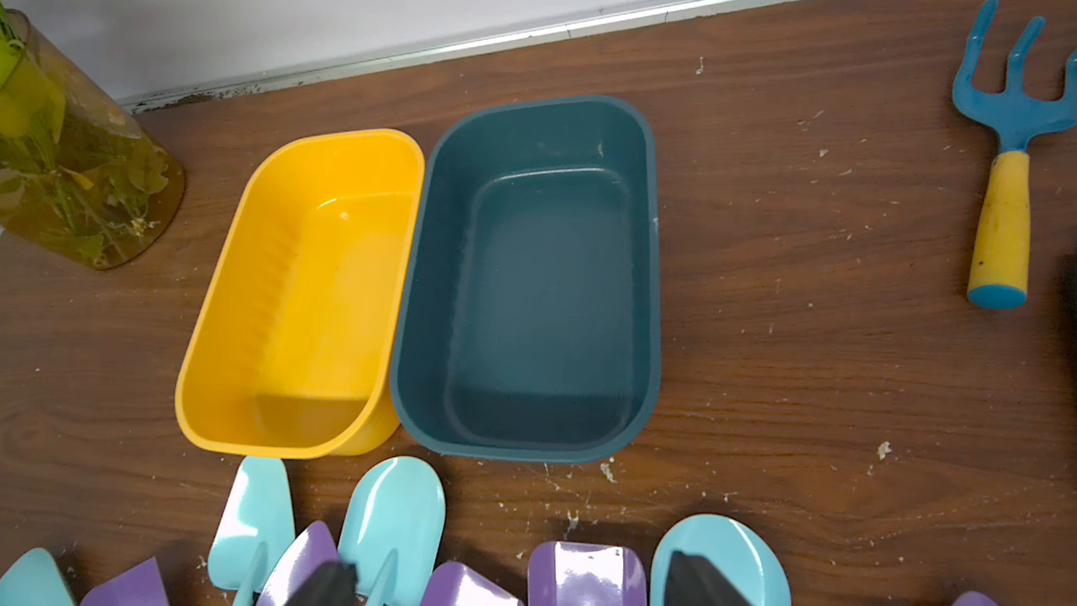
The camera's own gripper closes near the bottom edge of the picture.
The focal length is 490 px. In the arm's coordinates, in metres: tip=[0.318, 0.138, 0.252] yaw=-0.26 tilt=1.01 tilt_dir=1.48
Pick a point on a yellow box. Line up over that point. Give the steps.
Yellow box: at (285, 366)
Going straight down, the gripper lands at: (600, 605)
Offset right in the picture ≈ -0.246 m
Offset up in the picture ≈ 0.163 m
Picture right, in the arm's axes = (cos(yaw), sin(yaw)) = (cos(-0.26), sin(-0.26)) = (0.966, -0.257)
Picture up, in the arm's axes = (-sin(yaw), cos(yaw)) = (0.257, 0.966)
Move = offset right * picture right + offset up * picture up = -0.246 * (0.966, -0.257) + 0.163 * (0.257, 0.966) = (-0.196, 0.221) m
Target = tip + move = (0.318, 0.138) + (-0.196, 0.221) = (0.122, 0.359) m
Length of the move = sqrt((-0.196)^2 + 0.221^2) = 0.295 m
Already lined up (within 0.02 m)? 0.295 >= 0.02, so no
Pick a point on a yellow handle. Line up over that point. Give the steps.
Yellow handle: at (998, 284)
Going straight down, the gripper lands at: (600, 605)
Offset right in the picture ≈ 0.247 m
Offset up in the picture ≈ 0.155 m
Picture right, in the arm's axes = (cos(yaw), sin(yaw)) = (cos(-0.26), sin(-0.26)) = (0.966, -0.257)
Picture up, in the arm's axes = (-sin(yaw), cos(yaw)) = (0.257, 0.966)
Move = offset right * picture right + offset up * picture up = 0.247 * (0.966, -0.257) + 0.155 * (0.257, 0.966) = (0.278, 0.086) m
Target = tip + move = (0.318, 0.138) + (0.278, 0.086) = (0.596, 0.224) m
Length of the move = sqrt(0.278^2 + 0.086^2) = 0.291 m
Already lined up (within 0.02 m)? 0.291 >= 0.02, so no
